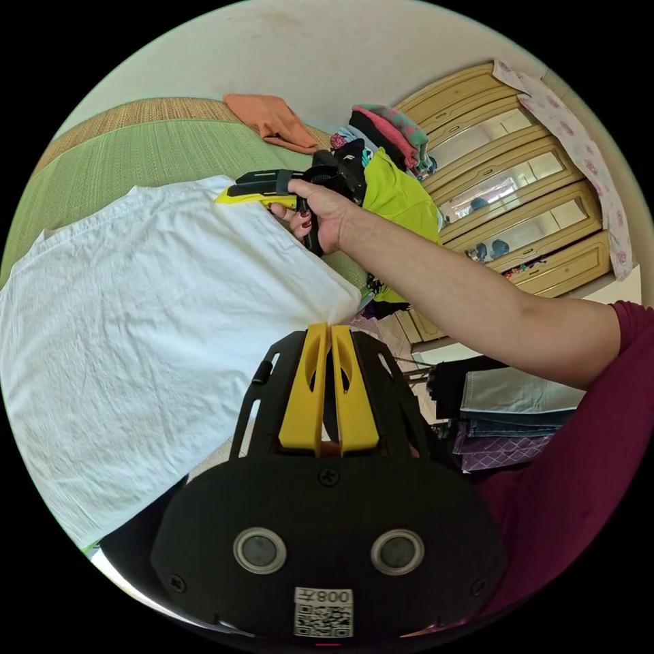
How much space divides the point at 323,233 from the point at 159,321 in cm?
22.2

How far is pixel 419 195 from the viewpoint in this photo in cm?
41.4

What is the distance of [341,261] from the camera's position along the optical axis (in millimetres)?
410

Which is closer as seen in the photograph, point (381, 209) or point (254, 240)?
point (254, 240)

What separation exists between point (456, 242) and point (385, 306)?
1015 mm

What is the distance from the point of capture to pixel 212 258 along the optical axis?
208 millimetres

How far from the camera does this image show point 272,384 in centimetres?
8.1

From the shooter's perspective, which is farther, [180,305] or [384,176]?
[384,176]

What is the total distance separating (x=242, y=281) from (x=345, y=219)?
0.144 meters

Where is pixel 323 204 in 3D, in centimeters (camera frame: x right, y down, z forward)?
(-0.6, -15.6, 20.3)

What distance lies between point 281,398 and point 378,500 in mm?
52

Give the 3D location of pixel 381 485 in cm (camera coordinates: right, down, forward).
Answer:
(1.5, 4.4, 4.4)

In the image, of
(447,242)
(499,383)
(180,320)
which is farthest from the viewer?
(447,242)

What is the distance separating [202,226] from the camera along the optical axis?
21.3 centimetres

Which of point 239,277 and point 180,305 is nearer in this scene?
point 180,305

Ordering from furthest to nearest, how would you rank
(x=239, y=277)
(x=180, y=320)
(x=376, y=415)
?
(x=239, y=277)
(x=180, y=320)
(x=376, y=415)

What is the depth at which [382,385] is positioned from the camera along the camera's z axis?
0.081 metres

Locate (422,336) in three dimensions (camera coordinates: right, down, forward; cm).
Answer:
(84.3, 2.6, 161.2)

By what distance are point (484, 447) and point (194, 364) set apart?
32.00 inches

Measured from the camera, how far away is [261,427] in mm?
64

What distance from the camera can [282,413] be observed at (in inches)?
2.76

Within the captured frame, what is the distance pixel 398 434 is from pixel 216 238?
0.288 meters

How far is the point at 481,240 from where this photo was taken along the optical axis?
970 mm
